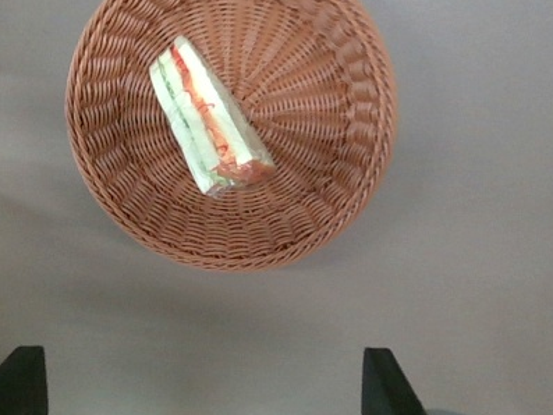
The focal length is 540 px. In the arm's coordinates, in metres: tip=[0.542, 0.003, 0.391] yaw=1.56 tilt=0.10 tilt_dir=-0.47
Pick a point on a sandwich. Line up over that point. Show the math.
Sandwich: pixel (208, 120)
Spot straight below the gripper: (246, 163)
Offset right in the picture ≈ -0.031 m
Offset up in the picture ≈ 0.030 m
Picture right, in the arm's axes = (cos(yaw), sin(yaw)) = (cos(1.56), sin(1.56)) = (0.011, 1.000)
Picture up, in the arm's axes = (-sin(yaw), cos(yaw)) = (-1.000, 0.011)
Move = offset right × picture right + offset up × picture up = -0.031 × (0.011, 1.000) + 0.030 × (-1.000, 0.011) = (-0.030, -0.031) m
Goal = tip + move = (0.542, 0.003) + (-0.030, -0.031) = (0.512, -0.028) m
Length of the move = √((-0.030)² + (-0.031)²) = 0.043 m
Lined up already (within 0.02 m)? 0.043 ≥ 0.02, so no
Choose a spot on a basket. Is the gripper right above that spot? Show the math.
Basket: pixel (328, 50)
Spot straight below the gripper: (246, 163)
Offset right in the picture ≈ 0.071 m
Offset up in the picture ≈ 0.082 m
Picture right, in the arm's axes = (cos(yaw), sin(yaw)) = (cos(1.56), sin(1.56)) = (0.011, 1.000)
Picture up, in the arm's axes = (-sin(yaw), cos(yaw)) = (-1.000, 0.011)
Move = offset right × picture right + offset up × picture up = 0.071 × (0.011, 1.000) + 0.082 × (-1.000, 0.011) = (-0.081, 0.072) m
Goal = tip + move = (0.542, 0.003) + (-0.081, 0.072) = (0.461, 0.075) m
Length of the move = √((-0.081)² + 0.072²) = 0.108 m
Lined up (within 0.02 m)? 0.108 ≥ 0.02, so no
